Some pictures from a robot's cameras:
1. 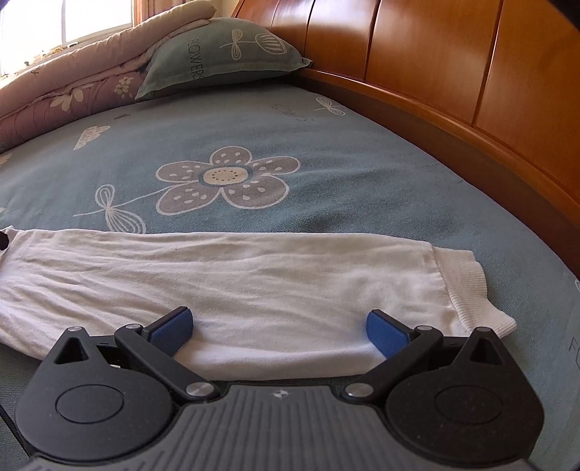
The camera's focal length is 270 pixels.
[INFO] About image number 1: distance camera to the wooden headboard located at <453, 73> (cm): 27.6
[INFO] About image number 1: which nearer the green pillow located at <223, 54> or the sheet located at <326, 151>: sheet
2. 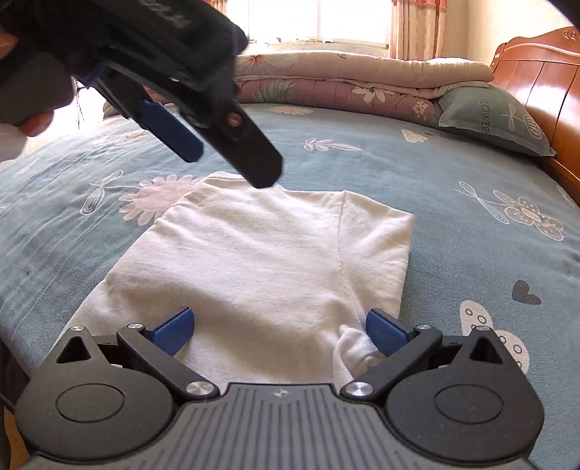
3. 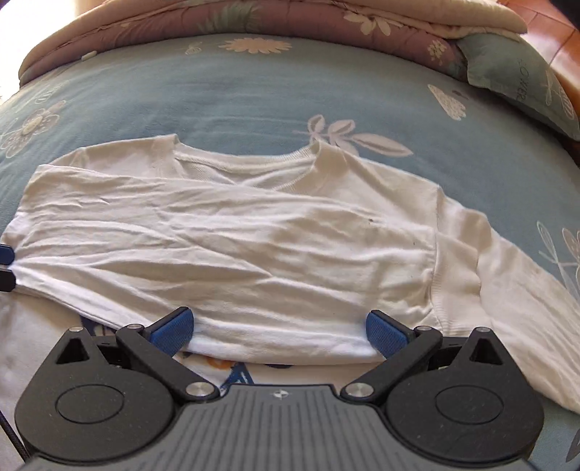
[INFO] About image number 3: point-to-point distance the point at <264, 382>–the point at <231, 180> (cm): 15.4
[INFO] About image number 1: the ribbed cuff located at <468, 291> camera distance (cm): 14.3
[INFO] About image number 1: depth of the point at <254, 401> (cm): 5.4
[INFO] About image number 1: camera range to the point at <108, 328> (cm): 13.0
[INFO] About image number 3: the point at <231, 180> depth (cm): 21.2
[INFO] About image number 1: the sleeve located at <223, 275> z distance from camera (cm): 16.6
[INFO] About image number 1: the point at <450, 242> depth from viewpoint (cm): 20.0
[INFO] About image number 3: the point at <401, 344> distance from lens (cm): 9.3
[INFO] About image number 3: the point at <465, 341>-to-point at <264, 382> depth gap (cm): 5.7
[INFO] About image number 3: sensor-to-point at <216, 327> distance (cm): 13.7
